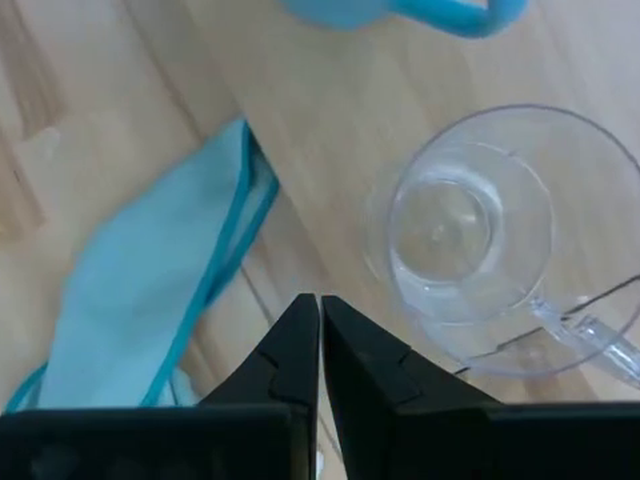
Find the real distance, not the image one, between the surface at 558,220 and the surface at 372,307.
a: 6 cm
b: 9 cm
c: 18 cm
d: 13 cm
b: 9 cm
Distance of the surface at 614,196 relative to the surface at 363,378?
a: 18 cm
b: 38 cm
a: 18 cm
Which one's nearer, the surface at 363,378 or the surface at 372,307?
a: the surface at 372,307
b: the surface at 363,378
b: the surface at 363,378
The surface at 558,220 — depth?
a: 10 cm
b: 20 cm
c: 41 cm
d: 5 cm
b: 20 cm
